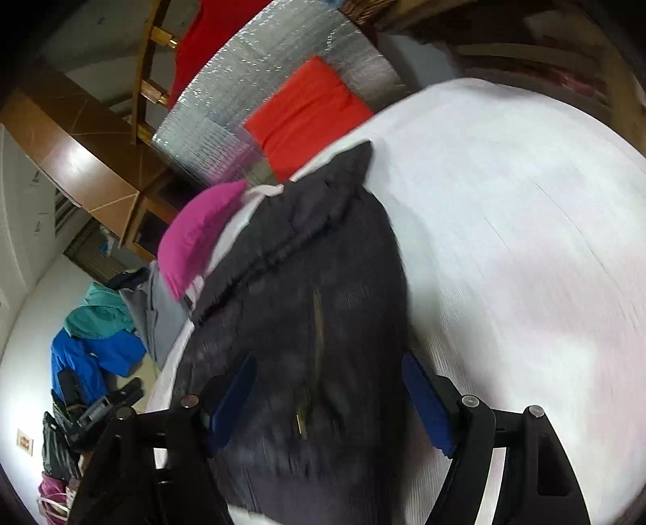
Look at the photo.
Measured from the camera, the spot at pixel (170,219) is 88.9 cm away.
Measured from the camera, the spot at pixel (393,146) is 35.7 cm away.
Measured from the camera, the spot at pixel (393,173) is 31.5 cm away.
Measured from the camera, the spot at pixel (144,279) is 87.5 cm away.
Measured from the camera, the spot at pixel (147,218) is 87.2 cm away.
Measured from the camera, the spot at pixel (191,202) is 68.9 cm away.
